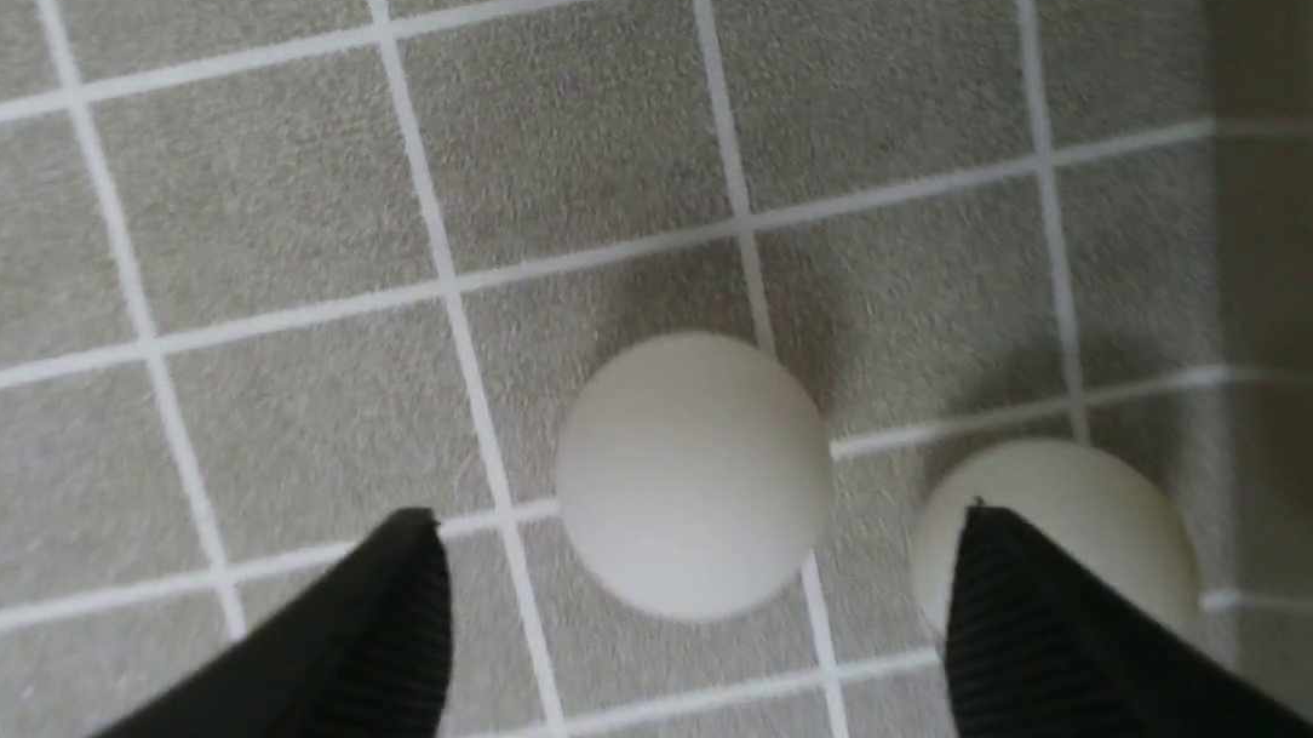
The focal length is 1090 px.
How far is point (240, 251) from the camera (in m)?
0.17
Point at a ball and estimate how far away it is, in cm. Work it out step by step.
Position in the image: (692, 463)
Edges: (622, 600), (762, 354)
Span in pixels = sqrt((762 - 622)^2 + (600 - 354)^2) = 283 px
Actual span ≈ 3.9 cm
Distance from the camera = focal length * actual span / span in pixels = 1090 * 3.9 / 283 = 15.0 cm
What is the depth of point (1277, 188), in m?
0.17
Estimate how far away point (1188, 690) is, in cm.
8.0
